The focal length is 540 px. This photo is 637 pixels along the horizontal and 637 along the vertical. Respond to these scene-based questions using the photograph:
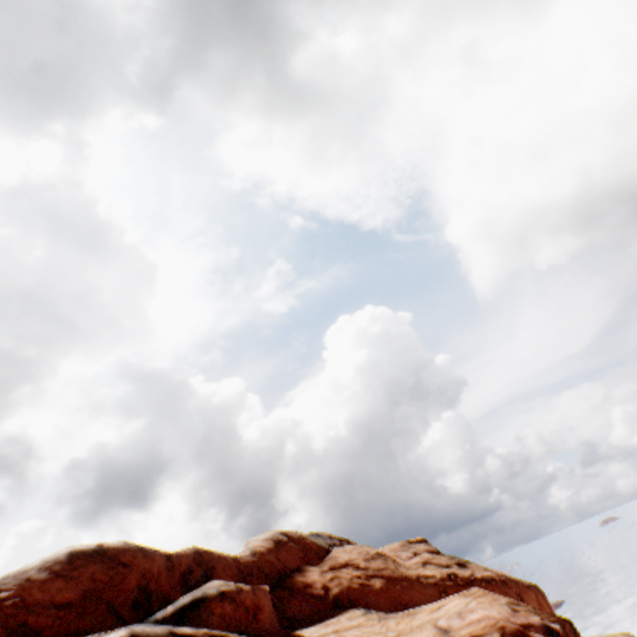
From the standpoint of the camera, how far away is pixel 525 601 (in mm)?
37826

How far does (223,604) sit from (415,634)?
25.9ft

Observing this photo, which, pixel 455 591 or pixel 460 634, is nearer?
pixel 460 634

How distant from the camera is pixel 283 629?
2578 centimetres

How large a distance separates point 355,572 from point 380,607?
2.74m

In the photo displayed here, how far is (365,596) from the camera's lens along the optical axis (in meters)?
30.2

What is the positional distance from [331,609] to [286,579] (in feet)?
10.7

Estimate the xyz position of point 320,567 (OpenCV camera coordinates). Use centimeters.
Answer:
(39, 1543, 3301)

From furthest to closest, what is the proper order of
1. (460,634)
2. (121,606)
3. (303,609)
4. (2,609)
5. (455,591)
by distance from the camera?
(455,591) → (303,609) → (121,606) → (2,609) → (460,634)

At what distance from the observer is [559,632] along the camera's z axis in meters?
19.4

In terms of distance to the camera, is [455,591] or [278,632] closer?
[278,632]

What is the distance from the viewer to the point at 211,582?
2528cm

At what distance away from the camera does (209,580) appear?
2740 cm

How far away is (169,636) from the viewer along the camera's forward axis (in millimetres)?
19151

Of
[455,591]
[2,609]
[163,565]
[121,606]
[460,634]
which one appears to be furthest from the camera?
[455,591]

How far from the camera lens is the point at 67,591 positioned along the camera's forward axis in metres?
23.1

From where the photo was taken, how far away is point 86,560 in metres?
24.6

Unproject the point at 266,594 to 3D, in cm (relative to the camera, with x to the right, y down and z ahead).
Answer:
(-220, 1324, 2597)

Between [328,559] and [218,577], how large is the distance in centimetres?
875

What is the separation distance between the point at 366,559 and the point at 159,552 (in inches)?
539

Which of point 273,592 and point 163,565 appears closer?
point 163,565

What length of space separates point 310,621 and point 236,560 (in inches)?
197

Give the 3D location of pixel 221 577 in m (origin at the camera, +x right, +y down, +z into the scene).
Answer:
(-4.61, 13.32, 28.00)
